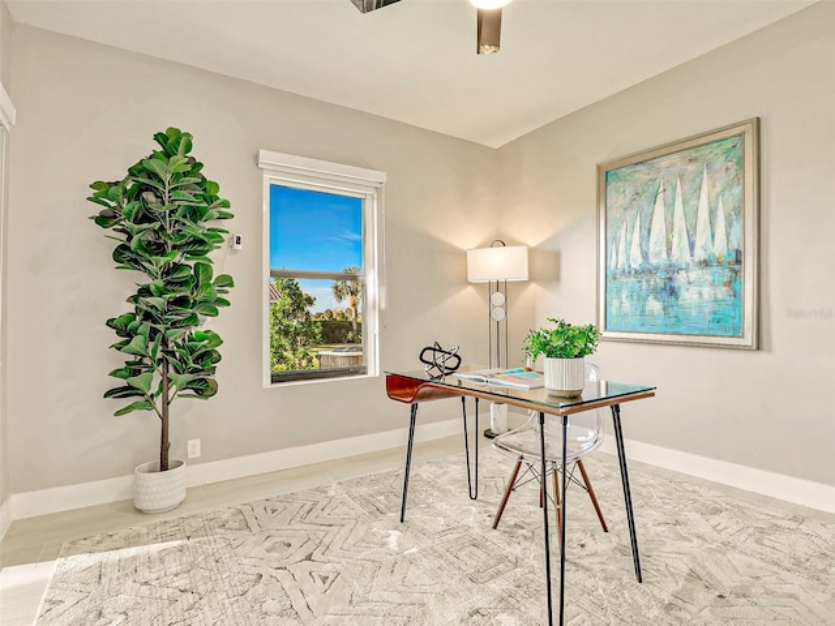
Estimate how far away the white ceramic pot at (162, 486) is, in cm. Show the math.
Endpoints: (132, 487), (186, 487)
Physical size: about 30.2 cm
Apparent size = 186 - 132 = 54 px
Focal length: about 490 px
Distance from the camera = focal length * physical size / apparent size = 490 * 30.2 / 54 = 274.0 cm
